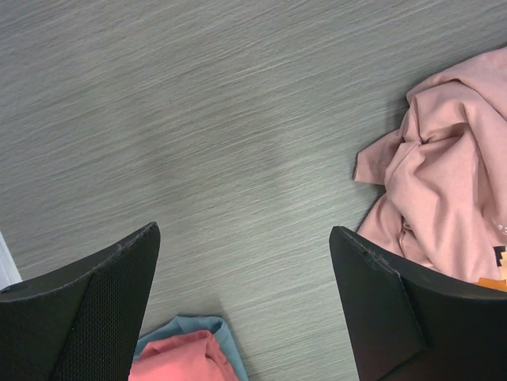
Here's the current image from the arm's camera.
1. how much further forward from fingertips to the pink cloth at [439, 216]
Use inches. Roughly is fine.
approximately 4 inches
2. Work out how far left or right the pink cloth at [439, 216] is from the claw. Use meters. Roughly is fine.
right 0.19 meters
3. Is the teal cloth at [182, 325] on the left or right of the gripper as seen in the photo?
left
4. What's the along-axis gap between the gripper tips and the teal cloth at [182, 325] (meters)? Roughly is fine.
approximately 0.04 meters
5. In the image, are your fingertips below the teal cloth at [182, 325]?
no
